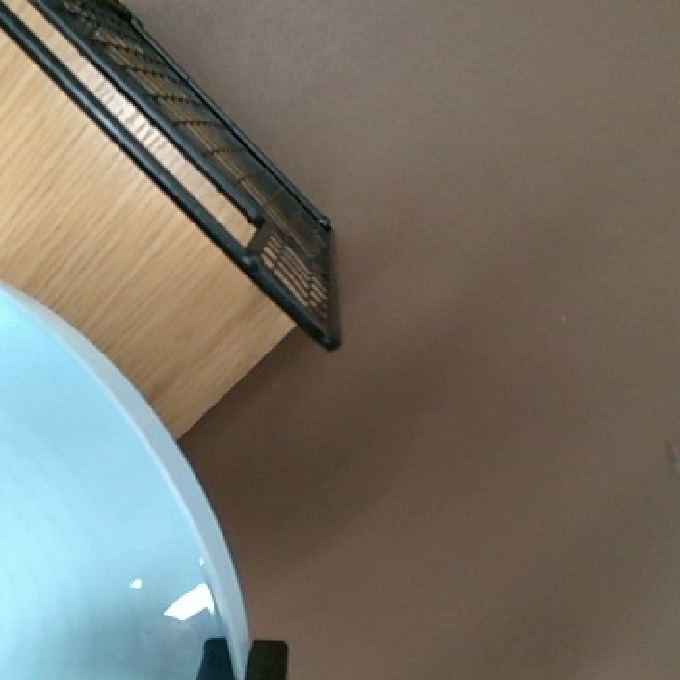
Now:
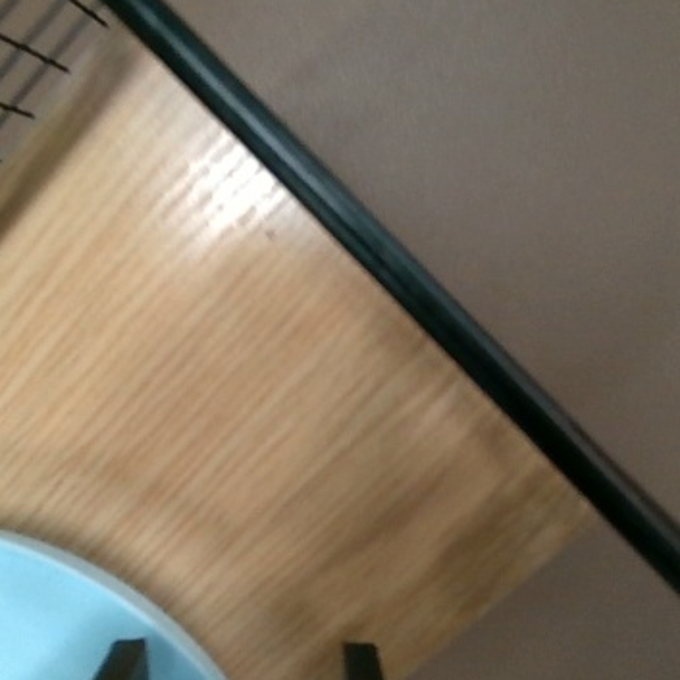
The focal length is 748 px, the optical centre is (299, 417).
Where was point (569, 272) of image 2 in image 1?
[384, 148]
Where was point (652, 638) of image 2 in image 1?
[452, 443]
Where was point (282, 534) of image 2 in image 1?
[118, 312]
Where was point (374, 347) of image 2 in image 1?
hidden
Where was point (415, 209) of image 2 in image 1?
[262, 93]
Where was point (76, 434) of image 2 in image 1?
out of view
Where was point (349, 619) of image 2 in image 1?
[166, 371]
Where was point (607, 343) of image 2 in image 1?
[415, 207]
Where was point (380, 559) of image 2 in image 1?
[184, 329]
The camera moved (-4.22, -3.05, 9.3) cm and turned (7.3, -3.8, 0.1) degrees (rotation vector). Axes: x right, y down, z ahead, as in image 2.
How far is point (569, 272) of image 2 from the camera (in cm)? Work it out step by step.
Match in image 1: (384, 148)
Lens distortion: small
With the camera's turn undone = (384, 148) rotated by (-7.3, 3.8, -0.1) degrees = (430, 249)
Shift in x = 430 - 569 = -139 px
Pixels from centre = 430 - 299 = 131 px
Depth = (focal length * move right - pixels from centre * move ahead) / shift = (748 * (-4.22) - 131 * 9.3) / (-139) = (-3156.56 - 1218.3) / (-139) = -4374.86 / (-139) = 31.5 cm
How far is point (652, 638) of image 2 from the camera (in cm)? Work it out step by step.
Match in image 1: (452, 443)
Lens distortion: small
With the camera's turn undone = (452, 443) rotated by (-7.3, 3.8, -0.1) degrees = (507, 540)
Shift in x = 507 - 652 = -145 px
Pixels from centre = 507 - 299 = 208 px
Depth = (focal length * move right - pixels from centre * move ahead) / shift = (748 * (-4.22) - 208 * 9.3) / (-145) = (-3156.56 - 1934.4) / (-145) = -5090.96 / (-145) = 35.1 cm
